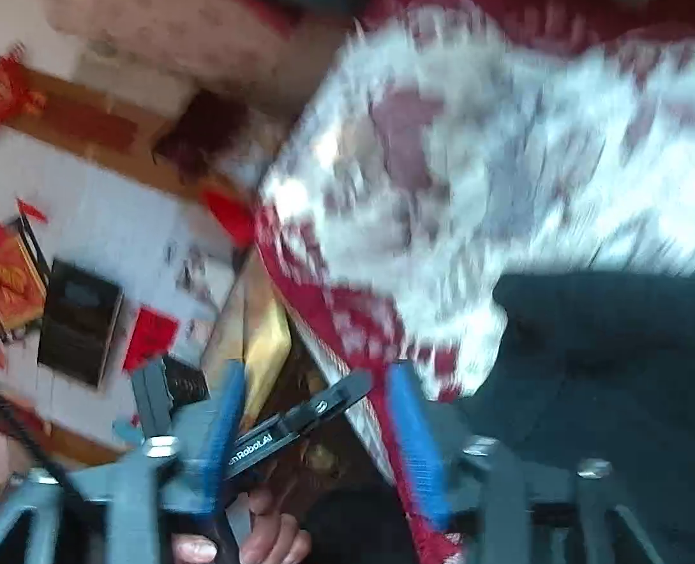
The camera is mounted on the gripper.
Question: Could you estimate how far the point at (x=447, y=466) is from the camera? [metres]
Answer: It's roughly 0.075 m from the lens.

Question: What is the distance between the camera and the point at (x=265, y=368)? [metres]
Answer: 0.687 m.

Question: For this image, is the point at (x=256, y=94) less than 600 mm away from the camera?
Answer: No.

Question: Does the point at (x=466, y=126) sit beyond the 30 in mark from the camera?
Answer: No.

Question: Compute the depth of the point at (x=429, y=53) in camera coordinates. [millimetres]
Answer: 380 mm or so.

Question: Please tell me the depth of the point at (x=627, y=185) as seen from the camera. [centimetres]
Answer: Around 20.1 cm.

